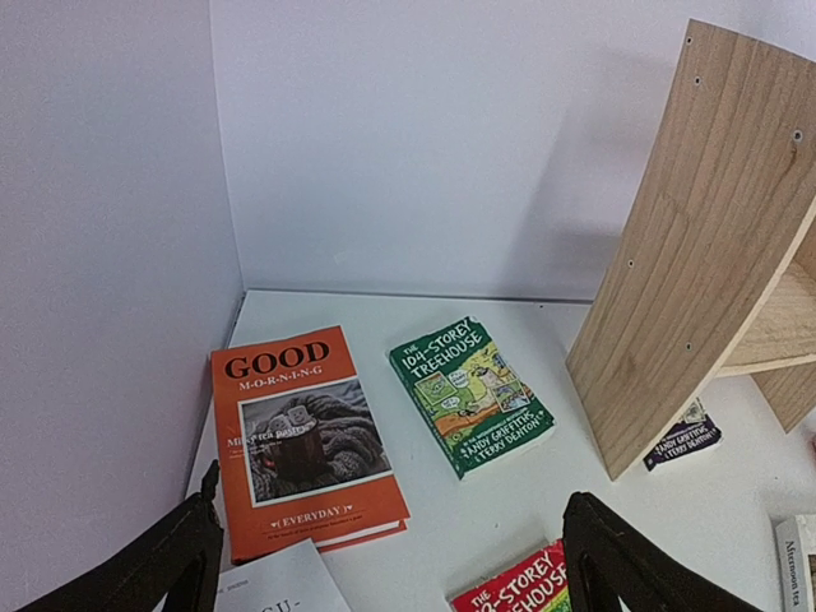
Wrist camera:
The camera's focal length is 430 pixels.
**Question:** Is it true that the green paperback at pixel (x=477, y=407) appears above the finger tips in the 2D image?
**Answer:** yes

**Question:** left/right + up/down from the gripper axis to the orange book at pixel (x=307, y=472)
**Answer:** left: 9.1 cm, down: 24.8 cm

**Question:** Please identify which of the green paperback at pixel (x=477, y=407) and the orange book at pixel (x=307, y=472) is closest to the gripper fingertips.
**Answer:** orange book

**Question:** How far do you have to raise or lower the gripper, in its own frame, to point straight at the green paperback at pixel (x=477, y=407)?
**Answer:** down: 24.7 cm

